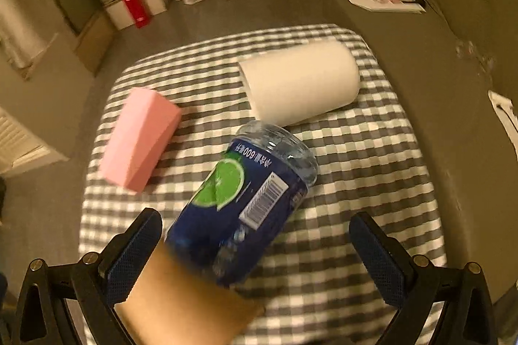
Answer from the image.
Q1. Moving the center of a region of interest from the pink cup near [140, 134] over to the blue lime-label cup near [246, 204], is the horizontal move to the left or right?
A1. Right

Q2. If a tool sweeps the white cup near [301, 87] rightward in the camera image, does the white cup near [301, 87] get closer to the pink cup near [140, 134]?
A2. No

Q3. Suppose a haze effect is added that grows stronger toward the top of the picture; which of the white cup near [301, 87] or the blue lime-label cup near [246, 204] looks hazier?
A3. The white cup

